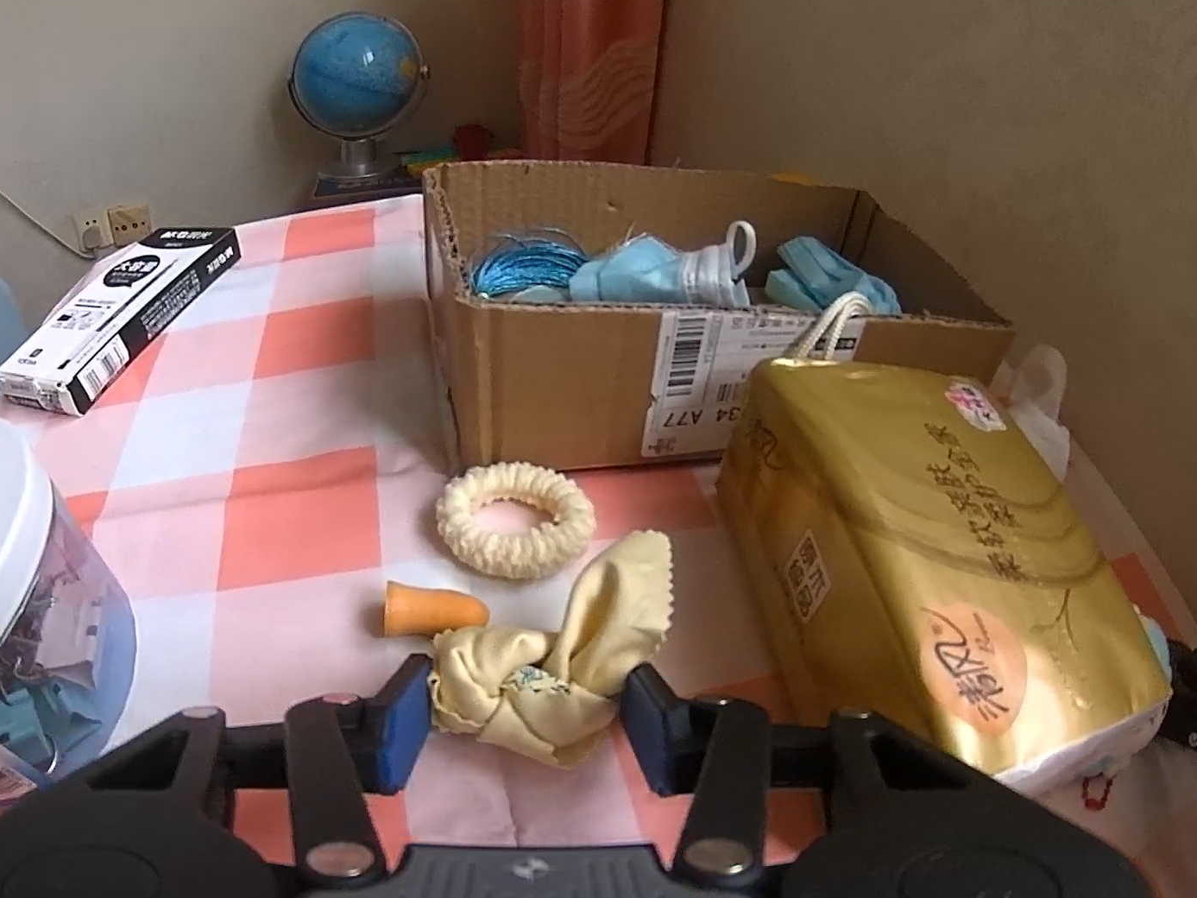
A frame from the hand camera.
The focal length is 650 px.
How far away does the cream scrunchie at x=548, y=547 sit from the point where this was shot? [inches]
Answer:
7.5 inches from the camera.
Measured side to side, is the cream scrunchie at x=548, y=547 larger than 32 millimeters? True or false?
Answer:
true
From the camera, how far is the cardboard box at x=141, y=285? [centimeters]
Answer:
Approximately 28.4 centimeters.
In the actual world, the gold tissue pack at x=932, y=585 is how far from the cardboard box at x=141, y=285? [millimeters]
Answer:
Around 368 millimeters.
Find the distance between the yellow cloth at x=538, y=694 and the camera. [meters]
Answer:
Somewhere near 0.139 meters.
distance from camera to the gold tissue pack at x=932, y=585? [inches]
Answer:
Estimated at 4.8 inches.
